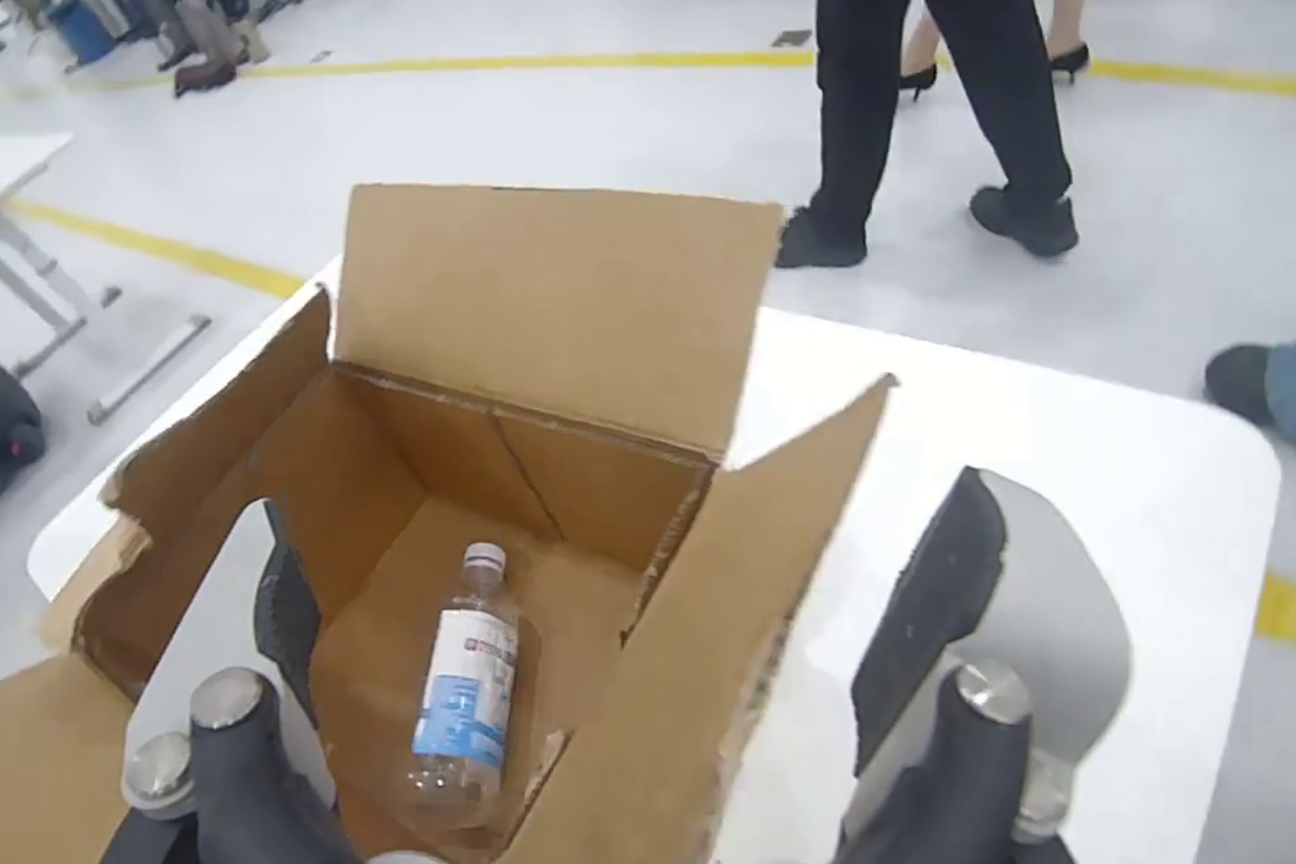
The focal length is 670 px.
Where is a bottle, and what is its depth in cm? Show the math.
Position in the image: (466, 699)
Endpoints: (446, 828), (489, 543)
Span in pixels = √((489 - 446)² + (828 - 543)²) = 288 px
Physical span ≈ 18.3 cm
Depth = focal length × physical span / span in pixels = 670 × 18.3 / 288 = 42.6 cm
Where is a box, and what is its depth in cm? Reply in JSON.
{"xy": [528, 375], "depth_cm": 36.9}
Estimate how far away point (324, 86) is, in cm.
322.9
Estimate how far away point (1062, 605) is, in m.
0.08
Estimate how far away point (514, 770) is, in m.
0.42
